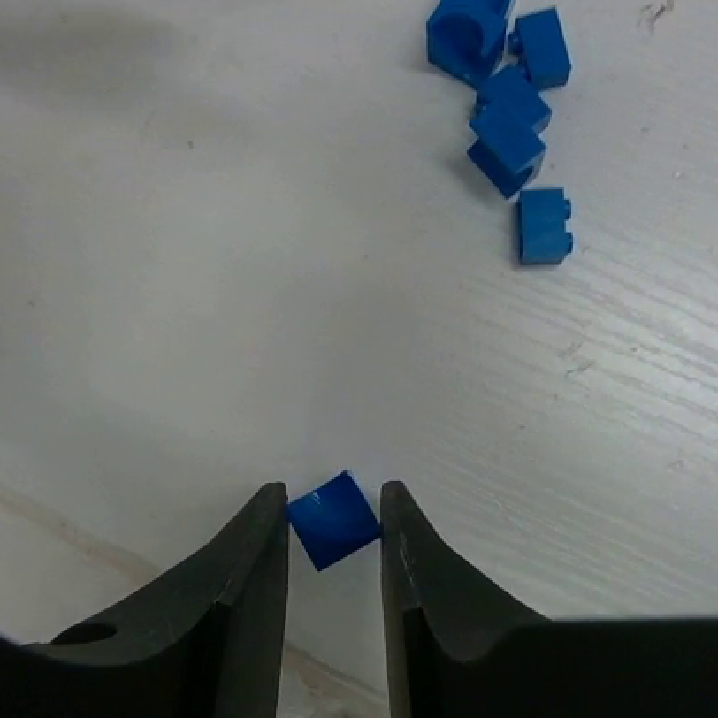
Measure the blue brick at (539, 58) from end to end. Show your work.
Actual size ≈ 1.7 cm
Edges: (529, 15), (547, 87)
Size in pixels = √((547 - 529)² + (87 - 15)²) = 74 px
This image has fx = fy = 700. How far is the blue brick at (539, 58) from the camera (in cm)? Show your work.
Distance from the camera = focal length × actual size / size in pixels = 700 × 1.7 / 74 = 16.1 cm
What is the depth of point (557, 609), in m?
0.158
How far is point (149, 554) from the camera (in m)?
0.170
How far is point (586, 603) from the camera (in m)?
0.158
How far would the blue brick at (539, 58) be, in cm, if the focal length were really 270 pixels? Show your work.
Distance from the camera = focal length × actual size / size in pixels = 270 × 1.7 / 74 = 6.2 cm
